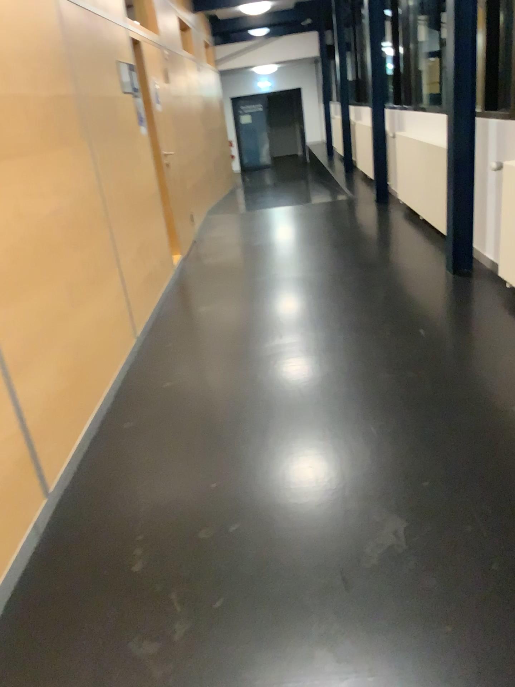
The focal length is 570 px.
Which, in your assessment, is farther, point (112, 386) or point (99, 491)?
point (112, 386)

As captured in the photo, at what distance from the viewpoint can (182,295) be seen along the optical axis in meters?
4.73

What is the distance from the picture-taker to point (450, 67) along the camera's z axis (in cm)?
420

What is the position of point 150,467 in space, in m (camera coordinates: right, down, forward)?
(-0.46, 0.57, 2.48)

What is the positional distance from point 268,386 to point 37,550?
4.58 ft

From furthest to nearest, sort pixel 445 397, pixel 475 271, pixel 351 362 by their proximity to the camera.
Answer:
1. pixel 475 271
2. pixel 351 362
3. pixel 445 397

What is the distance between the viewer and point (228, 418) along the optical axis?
2797mm

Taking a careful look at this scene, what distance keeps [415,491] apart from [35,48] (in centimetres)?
254

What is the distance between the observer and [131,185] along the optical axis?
4.14 meters

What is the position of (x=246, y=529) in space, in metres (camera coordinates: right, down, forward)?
(-0.03, 0.69, 2.05)

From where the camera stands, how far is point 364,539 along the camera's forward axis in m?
1.92

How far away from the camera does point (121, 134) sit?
4012mm

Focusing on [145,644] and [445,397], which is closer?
[145,644]

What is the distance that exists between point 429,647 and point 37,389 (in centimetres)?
168

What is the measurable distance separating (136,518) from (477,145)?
3.53 meters

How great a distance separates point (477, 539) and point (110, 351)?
222 cm

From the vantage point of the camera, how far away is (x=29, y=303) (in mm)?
2291

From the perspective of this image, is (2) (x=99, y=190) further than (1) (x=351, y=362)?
Yes

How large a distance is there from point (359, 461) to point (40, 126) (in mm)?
2041

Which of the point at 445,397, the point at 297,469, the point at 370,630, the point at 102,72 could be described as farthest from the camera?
the point at 102,72

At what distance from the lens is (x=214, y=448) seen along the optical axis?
8.41 feet

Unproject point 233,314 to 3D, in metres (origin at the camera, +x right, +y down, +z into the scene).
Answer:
(-0.17, -0.16, 4.18)

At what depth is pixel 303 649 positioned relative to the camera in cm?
157
